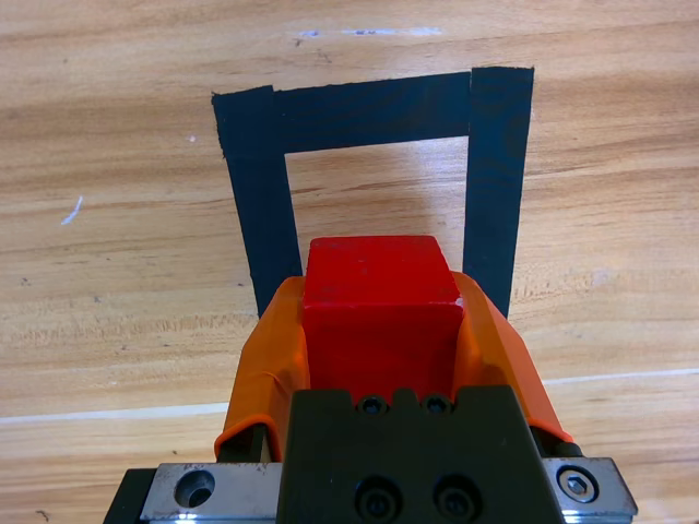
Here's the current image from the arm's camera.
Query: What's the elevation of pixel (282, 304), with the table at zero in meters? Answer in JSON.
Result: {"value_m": 0.045}
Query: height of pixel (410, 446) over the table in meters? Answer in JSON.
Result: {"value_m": 0.100}
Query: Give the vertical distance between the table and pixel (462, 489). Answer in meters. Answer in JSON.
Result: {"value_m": 0.106}
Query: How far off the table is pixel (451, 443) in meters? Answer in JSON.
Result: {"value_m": 0.100}
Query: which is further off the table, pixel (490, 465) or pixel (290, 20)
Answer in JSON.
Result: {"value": "pixel (490, 465)"}
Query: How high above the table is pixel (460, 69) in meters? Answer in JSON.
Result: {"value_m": 0.000}
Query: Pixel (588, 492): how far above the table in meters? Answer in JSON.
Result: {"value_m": 0.103}
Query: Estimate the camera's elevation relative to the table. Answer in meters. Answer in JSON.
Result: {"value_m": 0.147}
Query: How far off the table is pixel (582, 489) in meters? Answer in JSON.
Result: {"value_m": 0.102}
